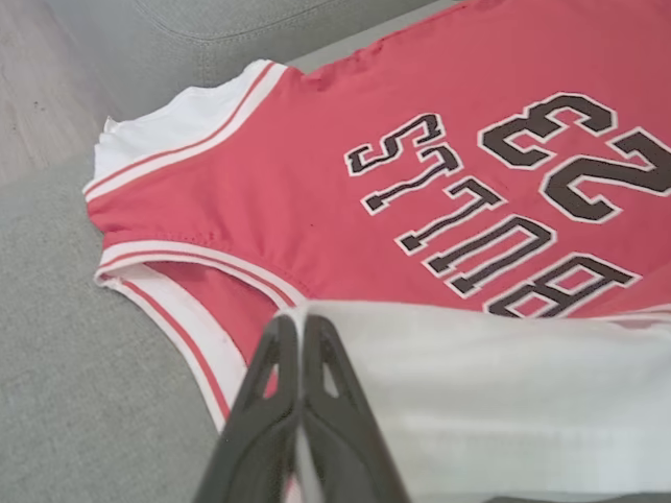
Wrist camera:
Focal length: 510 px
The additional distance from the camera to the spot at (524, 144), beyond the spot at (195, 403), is 8 cm.
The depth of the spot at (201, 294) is 24 cm.
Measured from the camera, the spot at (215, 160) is 31 cm away.
